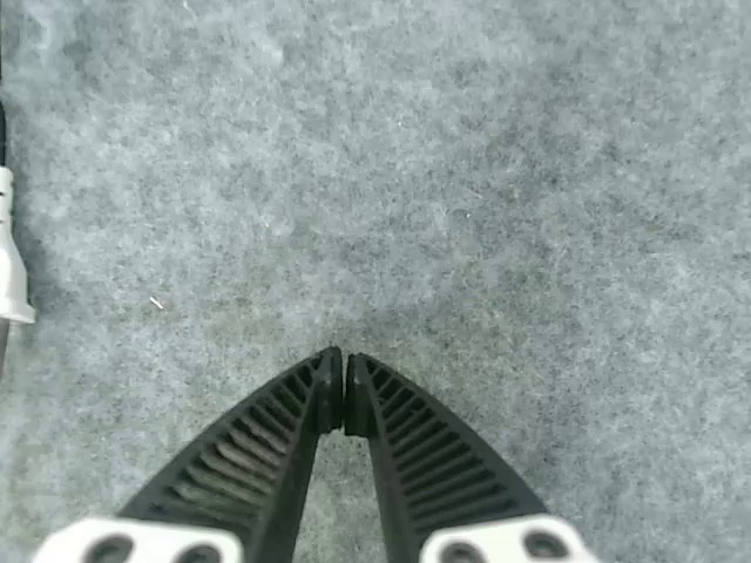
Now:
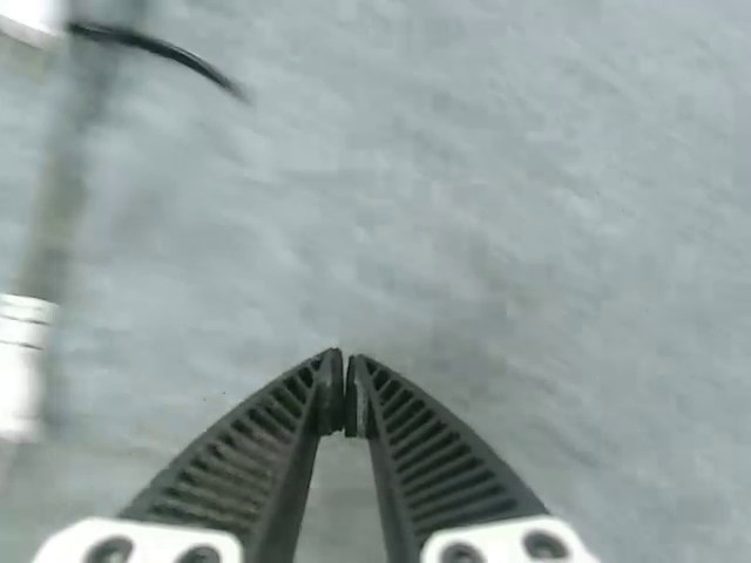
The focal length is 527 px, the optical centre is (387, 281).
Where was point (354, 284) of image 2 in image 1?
[389, 76]
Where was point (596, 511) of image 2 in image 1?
[733, 300]
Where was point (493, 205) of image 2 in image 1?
out of view
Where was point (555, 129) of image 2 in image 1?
out of view
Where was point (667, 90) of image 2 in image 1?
out of view
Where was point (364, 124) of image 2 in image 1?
out of view
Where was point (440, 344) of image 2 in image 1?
[511, 131]
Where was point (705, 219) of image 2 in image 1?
out of view
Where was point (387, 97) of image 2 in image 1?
out of view
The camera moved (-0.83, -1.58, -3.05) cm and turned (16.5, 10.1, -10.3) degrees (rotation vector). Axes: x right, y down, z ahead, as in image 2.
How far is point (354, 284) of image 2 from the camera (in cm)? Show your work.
In image 1: (389, 76)
Lens distortion: small
Corrected for the turn = (389, 76) rotated by (-16.5, -10.1, 10.3) degrees = (320, 231)
Disparity in y = 231 − 284 = -53 px
Pixels from centre = 231 − 281 = -50 px
Depth = (focal length × move down − pixels from centre × move ahead) ÷ disparity = (527 × (-1.58) − (-50) × (-3.05)) ÷ (-53) = (-832.66 − 152.5) ÷ (-53) = -985.16 ÷ (-53) = 18.6 cm
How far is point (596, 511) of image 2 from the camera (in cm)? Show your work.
In image 1: (733, 300)
Lens distortion: small
Corrected for the turn = (733, 300) rotated by (-16.5, -10.1, 10.3) degrees = (609, 502)
Disparity in x = 609 − 596 = 13 px
Pixels from centre = 609 − 387 = 222 px
Depth = (focal length × move right − pixels from centre × move ahead) ÷ disparity = (527 × (-0.83) − 222 × (-3.05)) ÷ 13 = (-437.41 − (-677.1)) ÷ 13 = 239.69 ÷ 13 = 18.4 cm
